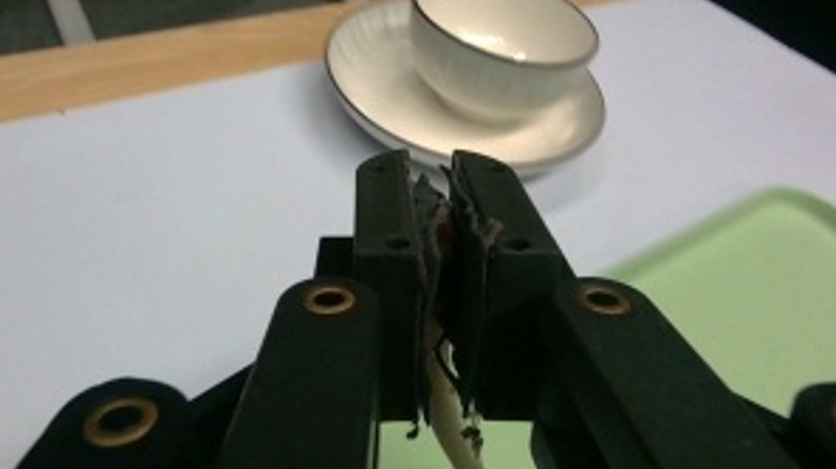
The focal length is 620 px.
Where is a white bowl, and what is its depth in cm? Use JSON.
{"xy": [504, 38], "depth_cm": 41.4}
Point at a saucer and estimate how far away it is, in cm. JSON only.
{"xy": [396, 105], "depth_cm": 39.5}
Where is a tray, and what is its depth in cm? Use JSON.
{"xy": [795, 300], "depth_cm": 33.7}
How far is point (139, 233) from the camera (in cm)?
29.9
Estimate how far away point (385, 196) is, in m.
0.096
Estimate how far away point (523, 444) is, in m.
0.250
